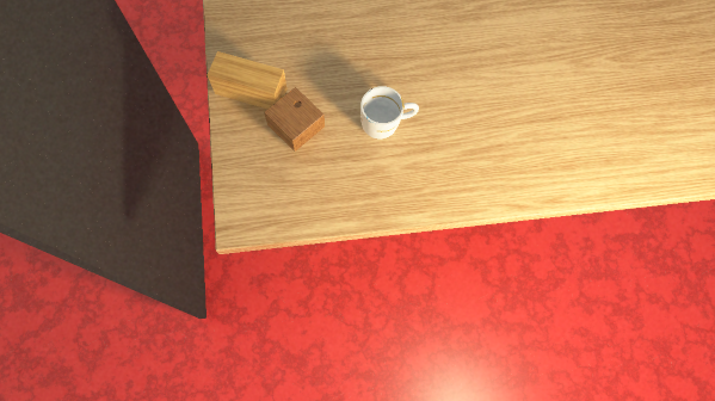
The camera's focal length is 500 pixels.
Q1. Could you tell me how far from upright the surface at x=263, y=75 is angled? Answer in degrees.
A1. 90

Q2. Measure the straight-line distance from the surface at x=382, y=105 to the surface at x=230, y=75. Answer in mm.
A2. 270

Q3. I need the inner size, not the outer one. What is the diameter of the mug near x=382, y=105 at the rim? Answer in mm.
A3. 67

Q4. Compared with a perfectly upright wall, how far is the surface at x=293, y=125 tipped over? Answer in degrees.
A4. 90

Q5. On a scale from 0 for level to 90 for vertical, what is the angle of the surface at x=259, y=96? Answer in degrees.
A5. 89

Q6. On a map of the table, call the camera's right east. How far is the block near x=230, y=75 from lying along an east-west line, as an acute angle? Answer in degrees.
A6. 17

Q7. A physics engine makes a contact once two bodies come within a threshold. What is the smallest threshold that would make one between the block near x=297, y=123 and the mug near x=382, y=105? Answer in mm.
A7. 63

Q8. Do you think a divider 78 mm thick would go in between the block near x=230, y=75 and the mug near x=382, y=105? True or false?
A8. true

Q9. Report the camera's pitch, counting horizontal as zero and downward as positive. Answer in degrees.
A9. 70

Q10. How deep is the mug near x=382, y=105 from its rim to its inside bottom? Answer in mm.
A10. 54

